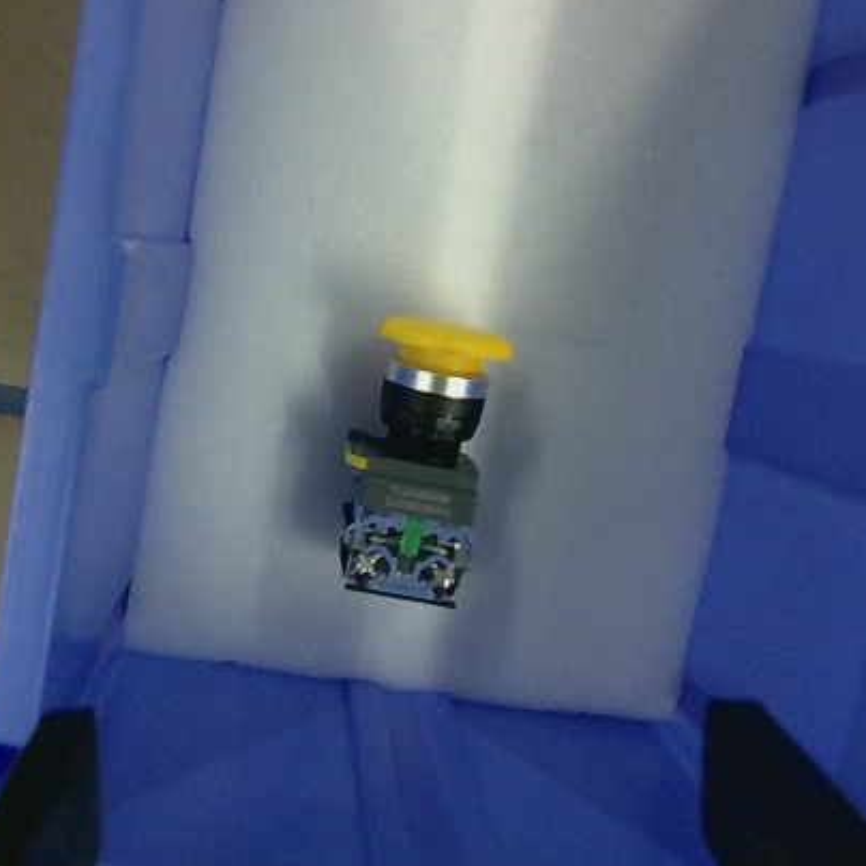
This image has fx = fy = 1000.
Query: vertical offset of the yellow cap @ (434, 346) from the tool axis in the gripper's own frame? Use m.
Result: 0.053 m up
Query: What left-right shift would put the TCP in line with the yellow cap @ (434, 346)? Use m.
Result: 0.017 m right
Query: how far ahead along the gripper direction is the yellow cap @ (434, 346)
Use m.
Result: 0.116 m
